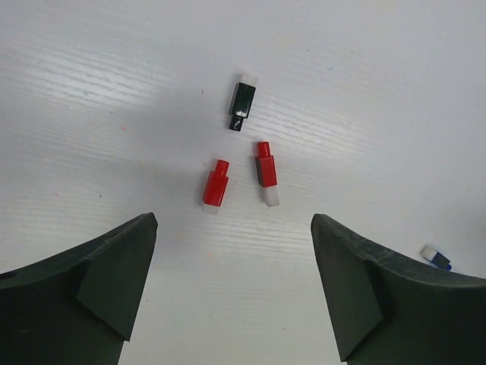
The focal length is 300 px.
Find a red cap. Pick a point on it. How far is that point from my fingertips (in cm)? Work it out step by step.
Where the fingertips would meet: at (233, 219), depth ≈ 14.9 cm
Red cap: at (216, 182), depth ≈ 21.8 cm
Ahead = object depth - fingertip depth = 21.8 - 14.9 = 6.9 cm
Right of the fingertips ≈ -1.5 cm
Down from the fingertips ≈ -1.9 cm
Distance = sqrt(ahead^2 + right^2 + down^2) = sqrt(6.9^2 + (-1.5)^2 + (-1.9)^2) = 7.3 cm
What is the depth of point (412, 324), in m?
0.062
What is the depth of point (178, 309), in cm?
24.5
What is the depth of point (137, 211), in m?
0.218
